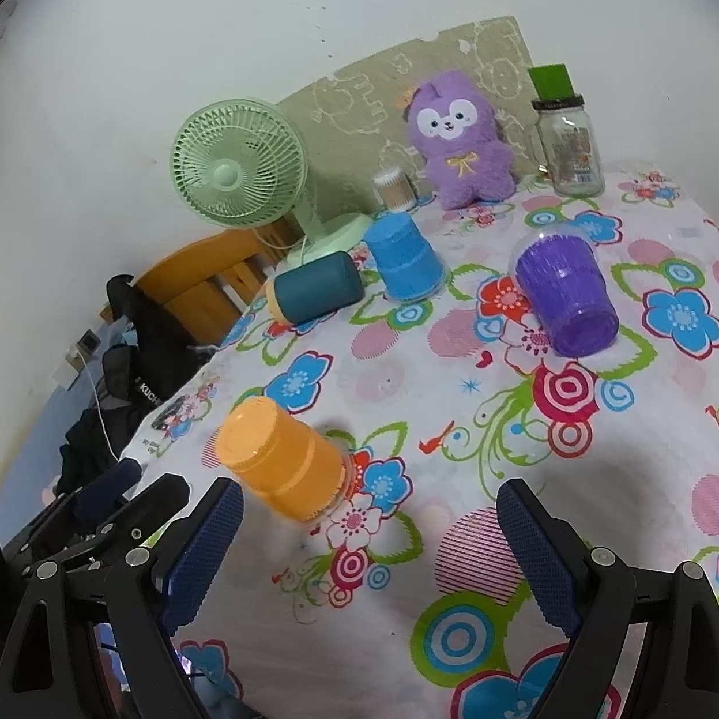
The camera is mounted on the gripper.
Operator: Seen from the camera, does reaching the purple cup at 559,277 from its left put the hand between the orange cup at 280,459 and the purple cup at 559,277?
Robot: Yes.
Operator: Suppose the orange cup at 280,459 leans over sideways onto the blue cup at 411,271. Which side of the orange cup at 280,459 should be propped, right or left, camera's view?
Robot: Right.
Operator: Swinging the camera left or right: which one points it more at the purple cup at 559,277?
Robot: Right.
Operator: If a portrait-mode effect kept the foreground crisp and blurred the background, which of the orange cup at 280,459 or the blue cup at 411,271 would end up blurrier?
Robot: The blue cup.
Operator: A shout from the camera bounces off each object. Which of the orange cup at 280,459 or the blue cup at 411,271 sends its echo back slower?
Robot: The blue cup.
